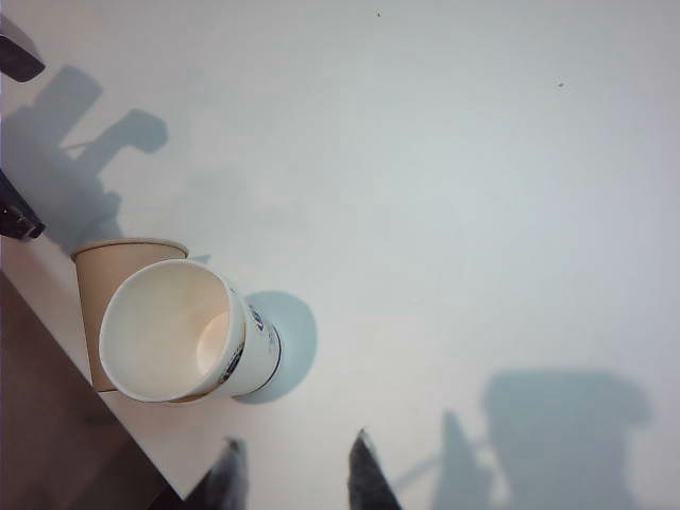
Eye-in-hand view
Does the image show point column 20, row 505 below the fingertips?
Yes.
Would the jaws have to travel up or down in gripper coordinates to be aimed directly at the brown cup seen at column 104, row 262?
Move the gripper down.
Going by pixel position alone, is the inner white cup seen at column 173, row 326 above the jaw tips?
Yes.
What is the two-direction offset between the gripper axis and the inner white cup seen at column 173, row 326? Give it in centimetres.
Move 10.8 centimetres left and 12.5 centimetres down.
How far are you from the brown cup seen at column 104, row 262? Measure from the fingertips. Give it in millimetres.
I'd put it at 267 millimetres.
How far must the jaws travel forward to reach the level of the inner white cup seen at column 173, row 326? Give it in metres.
Still 0.181 metres.
